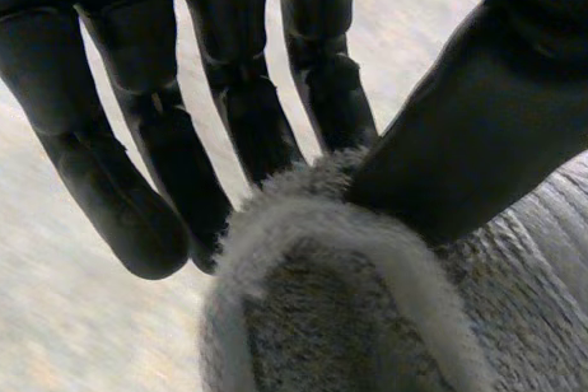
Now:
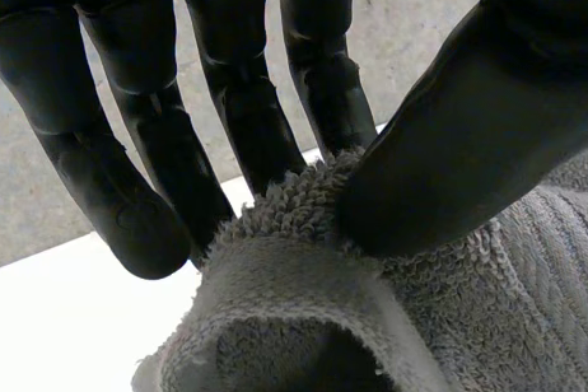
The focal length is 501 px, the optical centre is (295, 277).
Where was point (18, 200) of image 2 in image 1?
out of view
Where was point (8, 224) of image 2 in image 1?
out of view
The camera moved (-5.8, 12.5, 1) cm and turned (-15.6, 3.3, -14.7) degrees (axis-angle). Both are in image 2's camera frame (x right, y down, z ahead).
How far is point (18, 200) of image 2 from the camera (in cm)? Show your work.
Match in image 1: out of view, so can't triangulate
Depth by eye ≈ 56.1 cm
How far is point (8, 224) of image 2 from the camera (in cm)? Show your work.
Match in image 1: out of view, so can't triangulate
Depth by eye ≈ 56.6 cm
